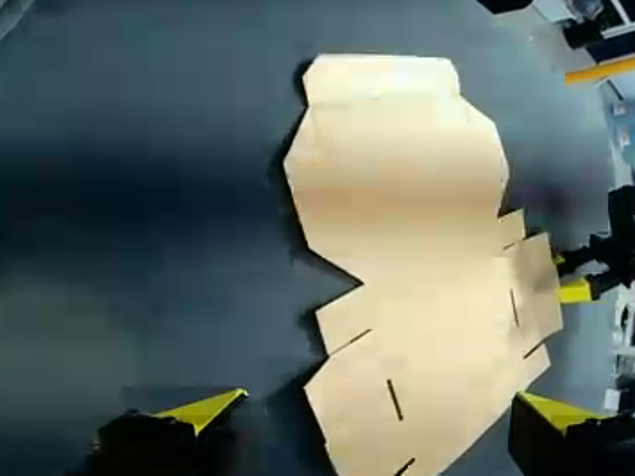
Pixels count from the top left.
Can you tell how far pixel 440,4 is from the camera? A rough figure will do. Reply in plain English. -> Maybe 0.36 m.
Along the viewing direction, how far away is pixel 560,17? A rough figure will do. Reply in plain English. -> It's 2.07 m away.
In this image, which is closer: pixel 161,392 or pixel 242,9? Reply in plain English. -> The nearer one is pixel 161,392.
